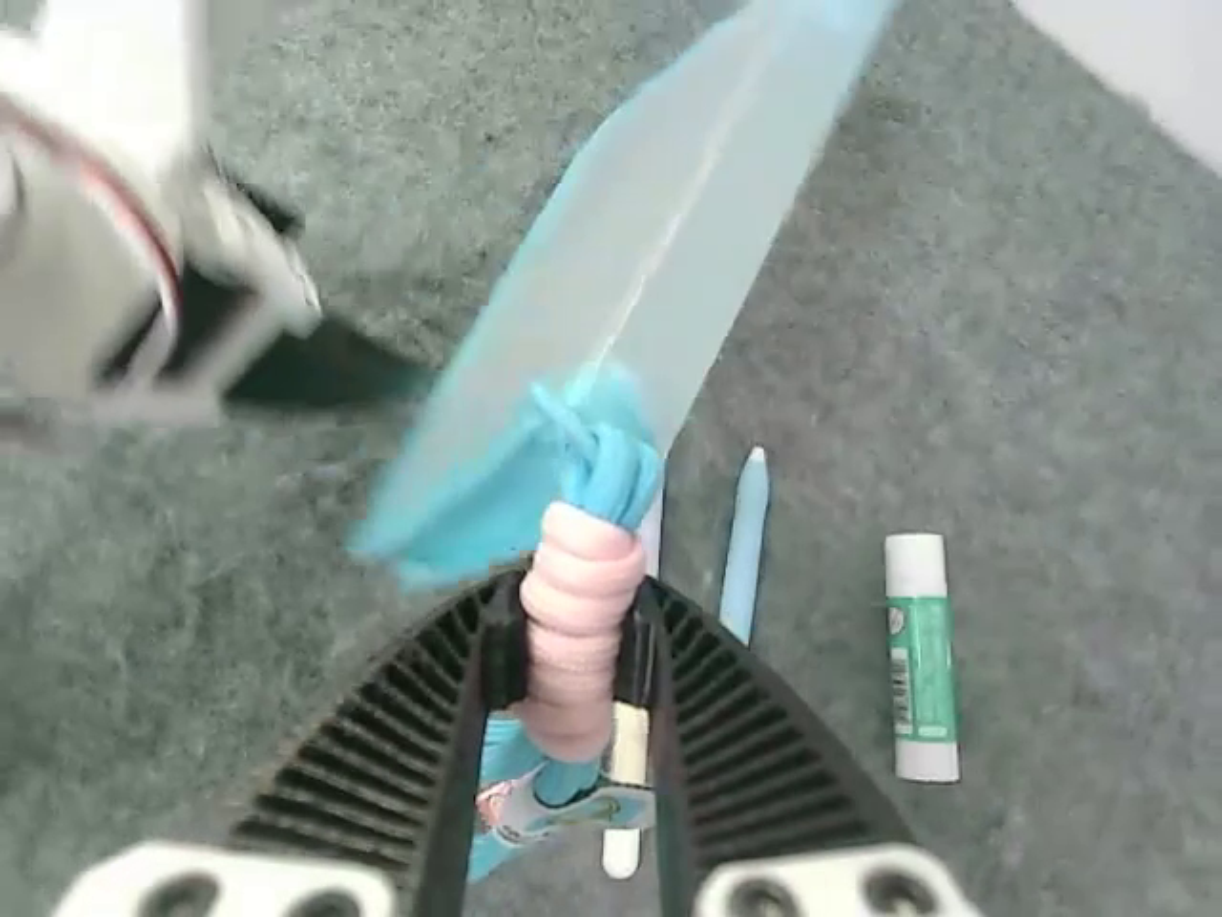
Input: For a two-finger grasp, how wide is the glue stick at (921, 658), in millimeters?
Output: Around 20 millimeters.
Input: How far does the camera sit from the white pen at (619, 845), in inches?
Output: Around 10.4 inches.
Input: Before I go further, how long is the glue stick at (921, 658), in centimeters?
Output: Around 8.1 centimeters.
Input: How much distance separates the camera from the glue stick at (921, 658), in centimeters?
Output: Around 28.8 centimeters.
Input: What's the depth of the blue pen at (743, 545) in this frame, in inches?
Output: Around 11.7 inches.
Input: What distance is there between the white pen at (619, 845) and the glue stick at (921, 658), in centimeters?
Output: Around 11.5 centimeters.
